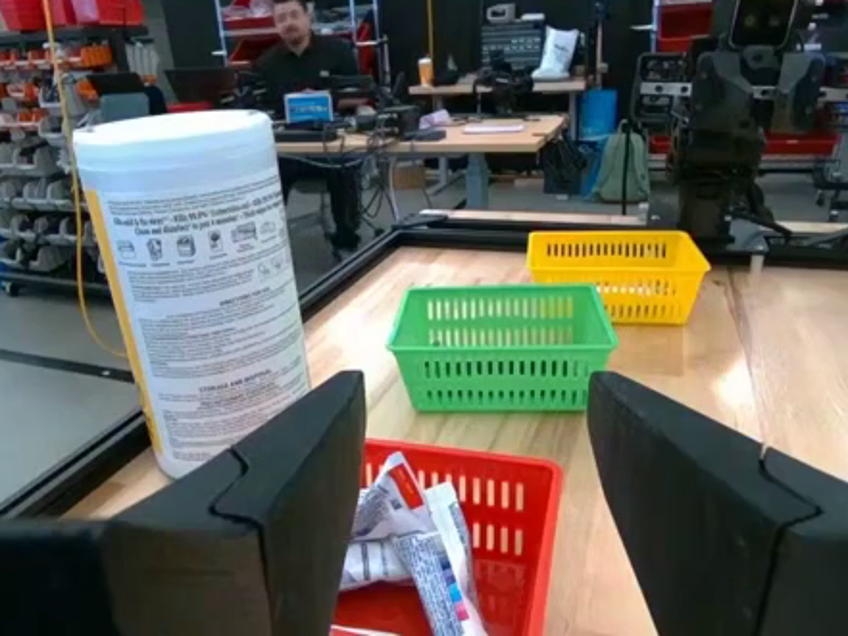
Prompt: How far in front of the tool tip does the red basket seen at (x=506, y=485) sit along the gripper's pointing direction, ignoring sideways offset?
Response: Roughly 15.5 centimeters ahead of the tips.

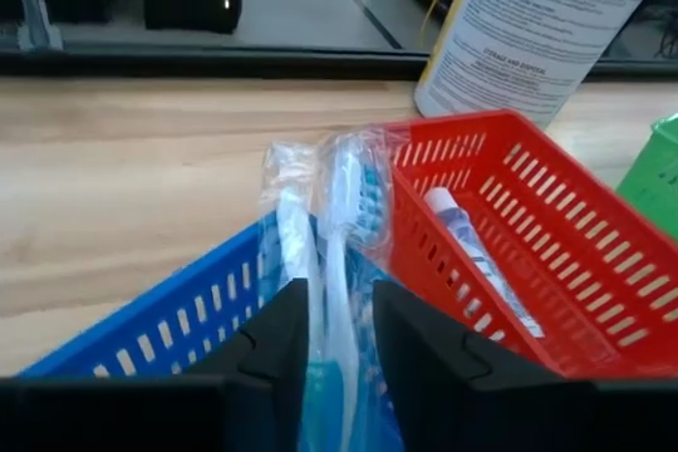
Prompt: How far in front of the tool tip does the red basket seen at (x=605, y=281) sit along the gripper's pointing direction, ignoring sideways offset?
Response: Roughly 8.6 centimeters ahead of the tips.

